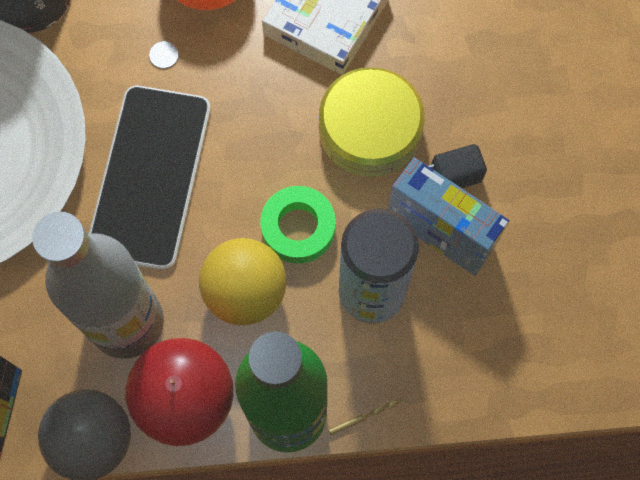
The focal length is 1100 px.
the bottle at x=283, y=392 depth estimate (cm): 65.3
camera depth of the spot at x=414, y=335 (cm): 86.3
nearer the camera, the coin at x=164, y=55 or the spot at x=48, y=247: spot at x=48, y=247
camera depth of the spot at x=578, y=425 (cm): 84.3
the spot at x=17, y=453 ↔ the coin at x=164, y=55 distance (cm): 34.6
the spot at x=151, y=385 camera range (cm): 78.1
the spot at x=157, y=47 z-depth (cm): 93.3
